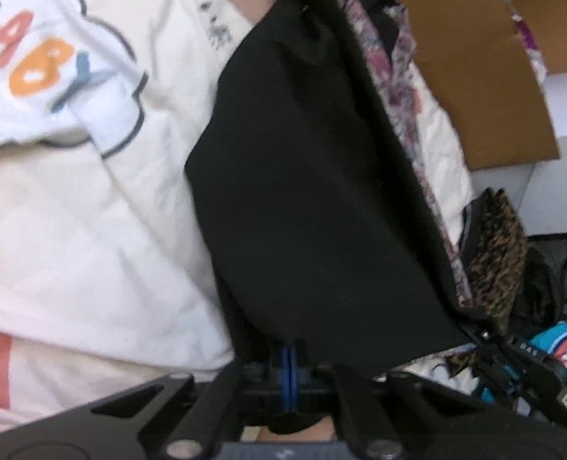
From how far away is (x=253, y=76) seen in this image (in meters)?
0.222

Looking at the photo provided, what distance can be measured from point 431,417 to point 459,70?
577 millimetres

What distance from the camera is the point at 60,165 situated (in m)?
0.138

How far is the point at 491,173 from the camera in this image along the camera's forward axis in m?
0.565

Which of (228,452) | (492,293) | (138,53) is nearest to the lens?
(228,452)

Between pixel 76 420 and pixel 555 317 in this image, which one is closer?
pixel 76 420

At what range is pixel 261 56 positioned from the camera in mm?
227

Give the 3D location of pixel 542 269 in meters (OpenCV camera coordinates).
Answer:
(0.581, 0.068, 0.595)

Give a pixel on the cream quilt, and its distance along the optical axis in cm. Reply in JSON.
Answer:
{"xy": [59, 231], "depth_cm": 13.5}

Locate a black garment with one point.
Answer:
(325, 203)

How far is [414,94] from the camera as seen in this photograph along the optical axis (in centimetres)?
40.9

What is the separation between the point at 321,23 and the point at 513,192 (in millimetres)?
512

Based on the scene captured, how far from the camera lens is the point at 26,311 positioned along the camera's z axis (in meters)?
0.117

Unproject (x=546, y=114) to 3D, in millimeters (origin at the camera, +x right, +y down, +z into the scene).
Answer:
(426, -207, 409)

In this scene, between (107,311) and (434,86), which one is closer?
(107,311)

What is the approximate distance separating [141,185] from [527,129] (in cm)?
58.9

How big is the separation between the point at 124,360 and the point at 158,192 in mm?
90

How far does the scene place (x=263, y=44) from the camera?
0.752 ft

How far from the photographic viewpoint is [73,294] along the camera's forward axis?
5.30 inches
